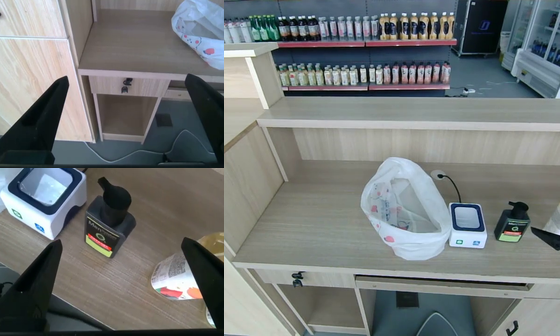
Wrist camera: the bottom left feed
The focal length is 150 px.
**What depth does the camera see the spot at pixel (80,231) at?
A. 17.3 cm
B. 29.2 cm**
B.

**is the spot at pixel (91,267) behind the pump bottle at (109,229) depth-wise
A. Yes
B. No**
A.

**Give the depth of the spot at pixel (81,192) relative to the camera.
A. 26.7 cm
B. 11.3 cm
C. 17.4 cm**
A.

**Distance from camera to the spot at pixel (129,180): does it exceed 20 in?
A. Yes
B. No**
B.

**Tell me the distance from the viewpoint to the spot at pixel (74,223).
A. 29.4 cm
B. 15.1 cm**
A.

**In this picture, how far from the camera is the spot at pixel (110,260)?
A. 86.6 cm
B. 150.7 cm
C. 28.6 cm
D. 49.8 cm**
C.

